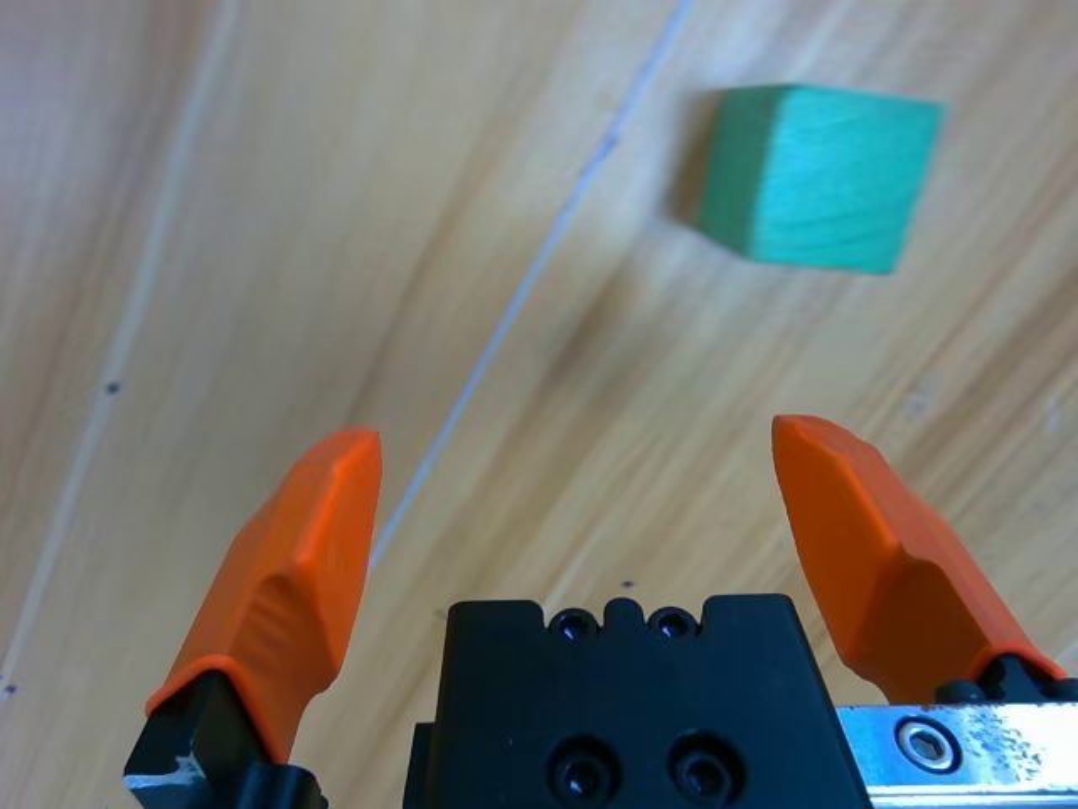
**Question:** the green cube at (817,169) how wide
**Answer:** About 40 mm.

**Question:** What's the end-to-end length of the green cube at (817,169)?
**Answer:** About 56 mm.

